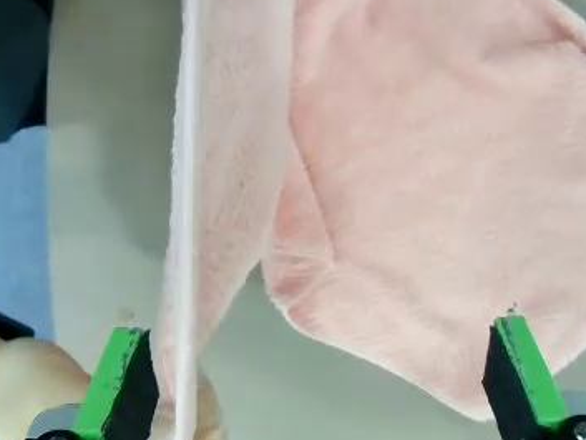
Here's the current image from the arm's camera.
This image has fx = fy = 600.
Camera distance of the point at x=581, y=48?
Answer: roughly 17.5 inches
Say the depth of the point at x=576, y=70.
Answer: roughly 17.4 inches
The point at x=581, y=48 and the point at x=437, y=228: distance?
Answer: roughly 7.9 inches
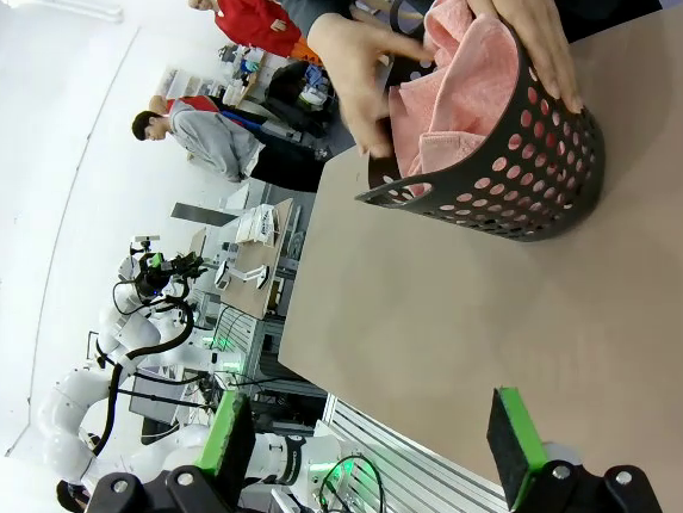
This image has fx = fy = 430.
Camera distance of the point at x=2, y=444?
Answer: roughly 115.9 inches
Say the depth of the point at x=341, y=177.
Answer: roughly 44.3 inches
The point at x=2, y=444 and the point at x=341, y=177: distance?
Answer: roughly 168.0 inches
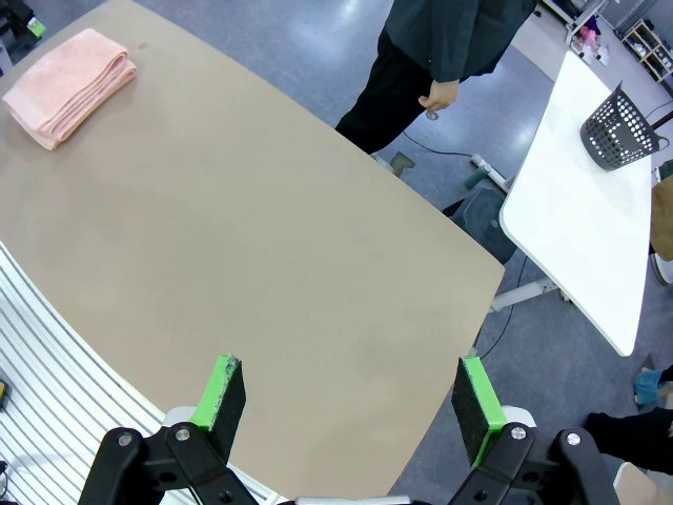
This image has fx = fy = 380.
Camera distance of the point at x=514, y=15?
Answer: roughly 29.1 inches
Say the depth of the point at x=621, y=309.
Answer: roughly 33.7 inches
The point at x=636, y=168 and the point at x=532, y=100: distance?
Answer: roughly 61.5 inches
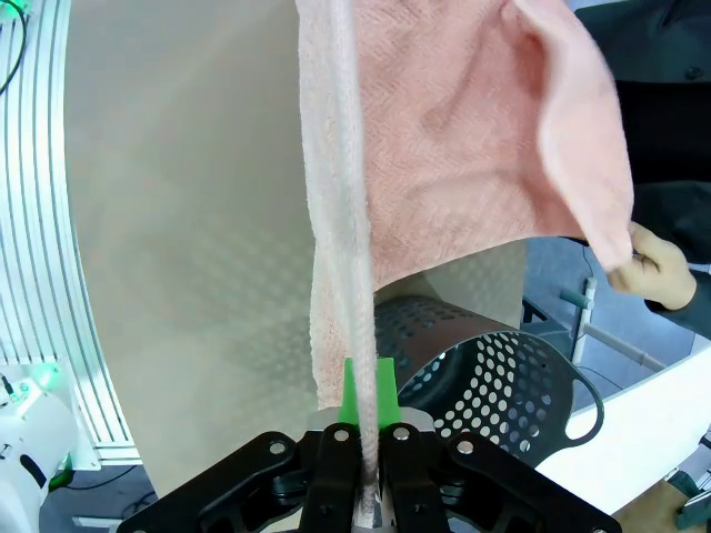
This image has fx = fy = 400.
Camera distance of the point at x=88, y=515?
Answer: roughly 54.2 inches
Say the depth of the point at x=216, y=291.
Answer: roughly 17.8 inches
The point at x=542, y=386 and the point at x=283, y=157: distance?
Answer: roughly 15.6 inches
